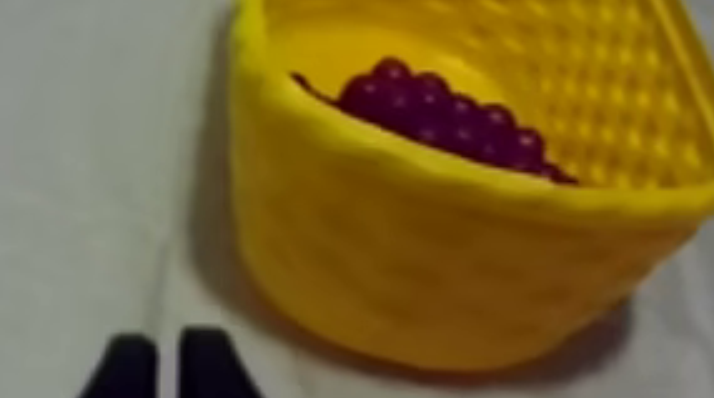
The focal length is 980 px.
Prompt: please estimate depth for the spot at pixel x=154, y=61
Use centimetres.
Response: 41.5 cm.

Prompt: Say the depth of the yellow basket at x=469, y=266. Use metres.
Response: 0.289 m.

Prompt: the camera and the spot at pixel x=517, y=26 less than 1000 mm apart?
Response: Yes.

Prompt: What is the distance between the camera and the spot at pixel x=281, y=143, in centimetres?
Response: 27.4 cm.

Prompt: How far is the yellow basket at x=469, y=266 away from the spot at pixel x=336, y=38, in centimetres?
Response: 19.9 cm.

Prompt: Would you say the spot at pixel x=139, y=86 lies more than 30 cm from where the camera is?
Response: Yes.

